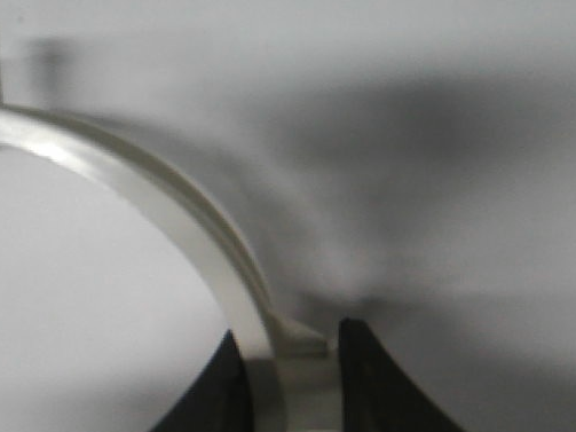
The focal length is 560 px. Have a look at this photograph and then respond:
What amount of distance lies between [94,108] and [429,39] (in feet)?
0.25

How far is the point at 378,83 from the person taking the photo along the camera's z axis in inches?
4.91

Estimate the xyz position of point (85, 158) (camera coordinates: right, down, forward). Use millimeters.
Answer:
(-34, -10, 95)

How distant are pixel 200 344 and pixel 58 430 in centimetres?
4.0

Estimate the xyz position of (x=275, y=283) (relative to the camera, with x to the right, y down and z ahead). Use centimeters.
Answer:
(-0.3, 1.5, 12.8)

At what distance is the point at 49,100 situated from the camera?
12.6 cm

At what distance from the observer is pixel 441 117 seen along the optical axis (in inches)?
4.92

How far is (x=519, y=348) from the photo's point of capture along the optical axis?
0.13m

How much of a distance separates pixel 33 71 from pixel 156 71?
27 mm

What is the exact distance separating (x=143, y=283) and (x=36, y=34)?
0.196 ft

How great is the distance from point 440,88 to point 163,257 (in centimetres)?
7.3

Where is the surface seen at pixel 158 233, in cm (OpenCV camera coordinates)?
(-3.0, 0.4, 12.9)

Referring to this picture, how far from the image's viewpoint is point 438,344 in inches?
5.07

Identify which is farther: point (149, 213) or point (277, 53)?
point (277, 53)

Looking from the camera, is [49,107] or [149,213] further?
[49,107]

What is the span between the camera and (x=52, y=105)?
0.13 meters

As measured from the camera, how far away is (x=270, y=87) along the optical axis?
0.12 metres

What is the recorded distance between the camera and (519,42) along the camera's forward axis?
0.404 ft

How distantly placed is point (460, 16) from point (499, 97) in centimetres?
2.0

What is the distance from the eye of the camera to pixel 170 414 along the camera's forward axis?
0.08 m

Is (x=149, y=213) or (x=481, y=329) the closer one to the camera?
(x=149, y=213)
